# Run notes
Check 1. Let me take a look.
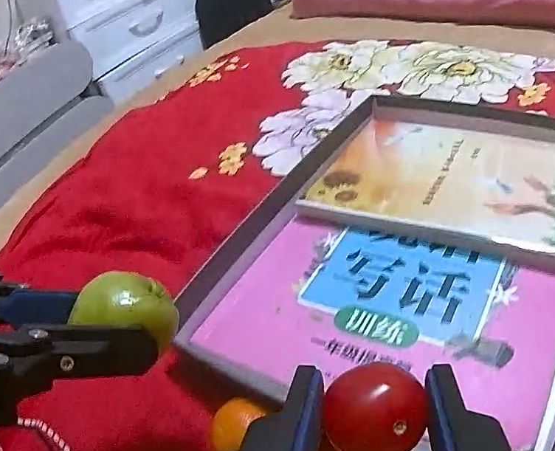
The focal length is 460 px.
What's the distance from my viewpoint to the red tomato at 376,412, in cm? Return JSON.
{"value_cm": 10.2}

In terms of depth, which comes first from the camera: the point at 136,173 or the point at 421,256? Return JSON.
{"value": "point at 421,256"}

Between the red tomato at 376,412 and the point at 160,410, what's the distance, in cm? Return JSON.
{"value_cm": 19.0}

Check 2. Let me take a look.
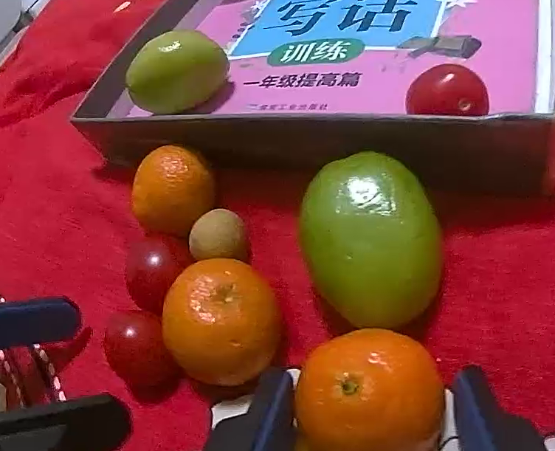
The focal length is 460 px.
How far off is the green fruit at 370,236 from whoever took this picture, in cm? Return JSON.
{"value_cm": 12.4}

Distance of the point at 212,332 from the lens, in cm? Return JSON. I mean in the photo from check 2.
{"value_cm": 13.7}

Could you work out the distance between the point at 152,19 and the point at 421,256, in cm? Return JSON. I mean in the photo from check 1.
{"value_cm": 149.4}

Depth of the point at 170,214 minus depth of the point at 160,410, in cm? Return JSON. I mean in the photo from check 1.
{"value_cm": 15.4}

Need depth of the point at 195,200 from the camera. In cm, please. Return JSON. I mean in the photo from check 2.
{"value_cm": 17.7}

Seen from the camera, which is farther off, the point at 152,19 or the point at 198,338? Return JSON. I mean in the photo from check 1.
{"value": "point at 152,19"}

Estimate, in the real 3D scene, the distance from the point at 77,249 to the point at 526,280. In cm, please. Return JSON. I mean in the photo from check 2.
{"value_cm": 20.0}

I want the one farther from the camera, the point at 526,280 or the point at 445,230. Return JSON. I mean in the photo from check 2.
{"value": "point at 445,230"}

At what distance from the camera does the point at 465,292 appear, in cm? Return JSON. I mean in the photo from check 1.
{"value_cm": 25.2}

